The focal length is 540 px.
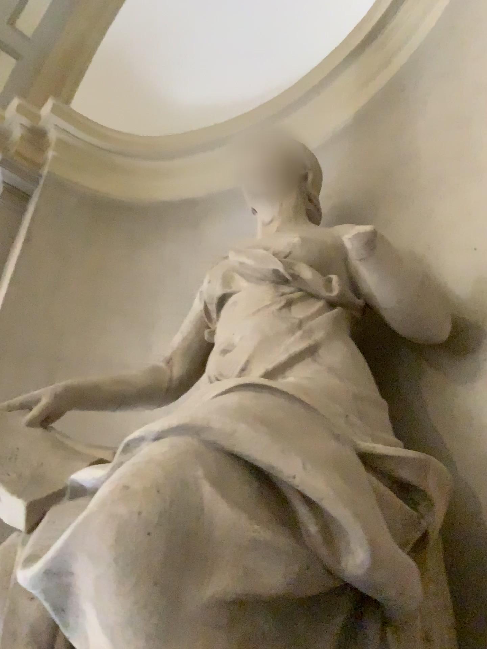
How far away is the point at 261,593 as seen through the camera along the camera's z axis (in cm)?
97

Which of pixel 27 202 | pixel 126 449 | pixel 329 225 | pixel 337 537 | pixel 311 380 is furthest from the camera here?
pixel 27 202

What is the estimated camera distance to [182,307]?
10.8 feet

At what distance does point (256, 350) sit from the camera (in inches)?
69.1

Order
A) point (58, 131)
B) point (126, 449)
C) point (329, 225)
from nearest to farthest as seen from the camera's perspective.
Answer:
point (126, 449), point (329, 225), point (58, 131)

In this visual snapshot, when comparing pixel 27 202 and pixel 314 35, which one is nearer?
pixel 27 202

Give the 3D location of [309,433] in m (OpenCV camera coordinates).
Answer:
(0.15, 0.25, 1.23)

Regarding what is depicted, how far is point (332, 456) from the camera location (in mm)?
1194

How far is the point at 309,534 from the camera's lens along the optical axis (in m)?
1.06

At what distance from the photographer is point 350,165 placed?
10.2 feet

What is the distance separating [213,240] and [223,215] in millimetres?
243

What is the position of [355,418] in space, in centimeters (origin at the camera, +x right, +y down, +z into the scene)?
(29, 25, 142)

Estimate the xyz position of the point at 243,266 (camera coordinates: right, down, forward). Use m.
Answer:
(0.00, -0.22, 2.10)

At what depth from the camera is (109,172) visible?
3916 mm

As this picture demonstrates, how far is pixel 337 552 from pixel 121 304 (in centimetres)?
258

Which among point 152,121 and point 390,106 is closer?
point 390,106

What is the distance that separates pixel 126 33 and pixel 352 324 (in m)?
3.51

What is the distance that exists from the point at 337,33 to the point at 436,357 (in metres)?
2.71

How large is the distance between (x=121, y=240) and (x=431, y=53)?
2152 millimetres

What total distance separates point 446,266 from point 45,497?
5.58 feet

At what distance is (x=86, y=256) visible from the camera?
3527 millimetres

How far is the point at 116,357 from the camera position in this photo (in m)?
3.18

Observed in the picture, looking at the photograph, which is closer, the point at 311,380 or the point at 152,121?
the point at 311,380
